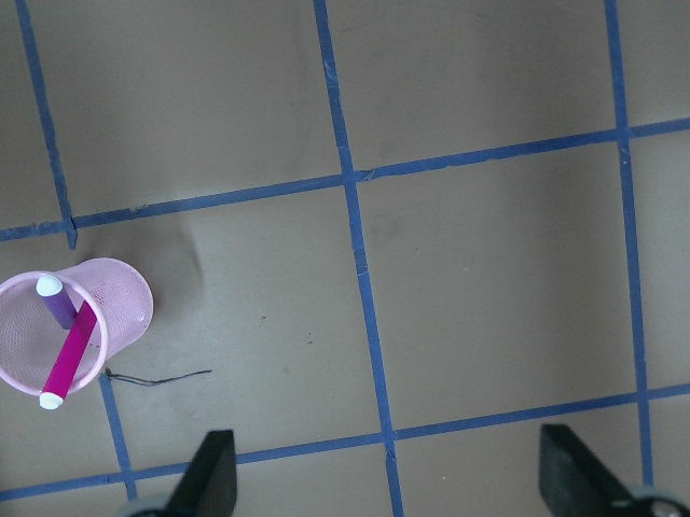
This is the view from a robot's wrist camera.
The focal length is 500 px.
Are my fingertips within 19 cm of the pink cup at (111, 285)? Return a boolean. false
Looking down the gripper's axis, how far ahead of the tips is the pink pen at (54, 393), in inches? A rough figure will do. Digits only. 6
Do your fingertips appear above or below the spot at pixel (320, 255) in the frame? below
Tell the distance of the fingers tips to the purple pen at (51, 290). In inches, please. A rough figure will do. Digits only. 11
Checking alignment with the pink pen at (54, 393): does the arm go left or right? left
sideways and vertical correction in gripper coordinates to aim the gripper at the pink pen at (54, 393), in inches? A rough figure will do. 8 to the left; 2 down
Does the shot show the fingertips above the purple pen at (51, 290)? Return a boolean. false
